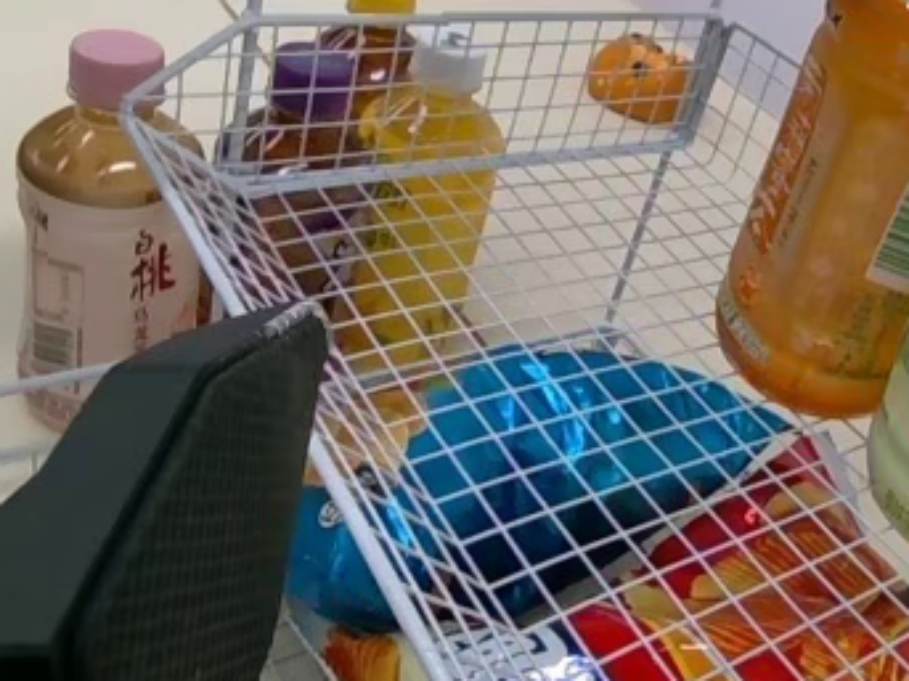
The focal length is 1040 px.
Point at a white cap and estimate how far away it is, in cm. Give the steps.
Location: (443, 62)
Edge pixels: (415, 51), (485, 65)
Apparent size = sqrt((485 - 415)**2 + (65 - 51)**2) = 71 px
Actual size ~ 2.8 cm
Depth = focal length * actual size / apparent size = 1040 * 2.8 / 71 = 41.0 cm
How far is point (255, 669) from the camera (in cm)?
8.3
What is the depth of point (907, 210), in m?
0.24
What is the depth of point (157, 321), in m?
0.38
